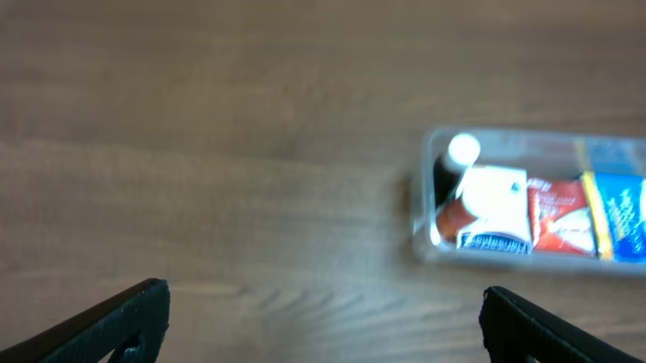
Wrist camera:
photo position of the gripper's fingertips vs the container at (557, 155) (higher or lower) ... lower
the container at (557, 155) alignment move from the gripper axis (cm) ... 26.5 to the right; 6.3 down
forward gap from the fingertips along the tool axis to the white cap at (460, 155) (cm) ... 22.0
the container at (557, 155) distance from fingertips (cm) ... 38.7
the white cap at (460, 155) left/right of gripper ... right
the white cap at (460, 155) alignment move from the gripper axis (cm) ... 13.0 to the right; 4.2 down
